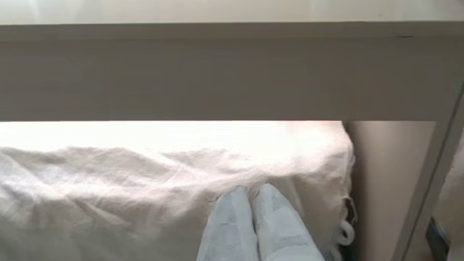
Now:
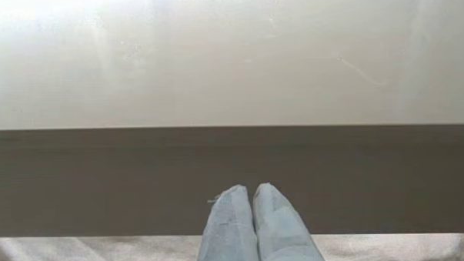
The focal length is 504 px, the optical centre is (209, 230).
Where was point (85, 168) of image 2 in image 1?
out of view
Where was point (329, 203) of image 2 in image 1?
[160, 89]
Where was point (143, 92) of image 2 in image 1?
[24, 5]
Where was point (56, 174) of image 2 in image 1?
out of view
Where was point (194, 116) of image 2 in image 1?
[52, 18]
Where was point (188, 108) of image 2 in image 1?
[51, 14]
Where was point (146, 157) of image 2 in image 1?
[20, 48]
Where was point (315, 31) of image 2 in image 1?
out of view
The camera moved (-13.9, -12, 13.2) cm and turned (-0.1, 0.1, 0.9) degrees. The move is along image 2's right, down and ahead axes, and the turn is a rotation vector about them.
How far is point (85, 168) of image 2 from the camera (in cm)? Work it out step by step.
Match in image 1: out of view, so can't triangulate
Depth ≈ 34.7 cm
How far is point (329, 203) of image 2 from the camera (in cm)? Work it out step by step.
Match in image 1: (160, 89)
Lens distortion: small
Without the rotation = (160, 89) rotated by (0.1, -0.1, -0.9) degrees = (157, 89)
Disparity in x = 157 - 329 = -172 px
Pixels from centre = 157 - 209 = -52 px
Depth = (focal length × move right - pixels from centre × move ahead) / disparity = (504 × (-13.9) - (-52) × 13.2) / (-172) = (-7005.6 - (-686.4)) / (-172) = -6319.2 / (-172) = 36.7 cm
